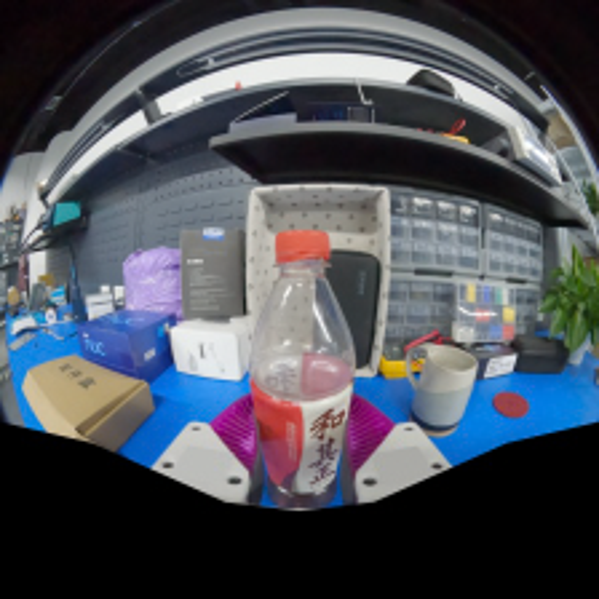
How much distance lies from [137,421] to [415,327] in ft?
1.80

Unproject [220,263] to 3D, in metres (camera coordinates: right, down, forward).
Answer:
(-0.170, -0.074, 0.472)

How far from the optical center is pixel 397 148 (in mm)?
366

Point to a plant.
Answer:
(573, 300)

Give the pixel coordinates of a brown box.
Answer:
[84, 399]

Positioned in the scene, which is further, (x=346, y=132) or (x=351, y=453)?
(x=346, y=132)

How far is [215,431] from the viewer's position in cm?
8.8

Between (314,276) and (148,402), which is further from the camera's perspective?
(148,402)

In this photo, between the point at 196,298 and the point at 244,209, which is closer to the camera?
the point at 196,298

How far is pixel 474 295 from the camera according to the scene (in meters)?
0.40

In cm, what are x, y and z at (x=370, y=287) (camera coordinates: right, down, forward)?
(11.8, -1.8, 38.5)

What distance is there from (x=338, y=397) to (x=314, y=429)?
2.0 centimetres

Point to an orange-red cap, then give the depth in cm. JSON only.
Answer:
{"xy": [306, 247], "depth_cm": 10.3}

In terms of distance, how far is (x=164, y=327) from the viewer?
411 mm

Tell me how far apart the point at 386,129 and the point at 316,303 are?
1.299 feet

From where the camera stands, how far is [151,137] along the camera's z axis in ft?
1.71

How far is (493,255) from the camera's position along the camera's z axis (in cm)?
40.6

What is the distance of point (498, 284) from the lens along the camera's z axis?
38.7 centimetres

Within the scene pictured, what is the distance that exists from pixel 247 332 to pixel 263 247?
0.555 feet

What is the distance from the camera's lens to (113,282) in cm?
84.4

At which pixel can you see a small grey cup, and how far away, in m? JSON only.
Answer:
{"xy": [445, 389], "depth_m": 0.219}

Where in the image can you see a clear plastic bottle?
(303, 375)
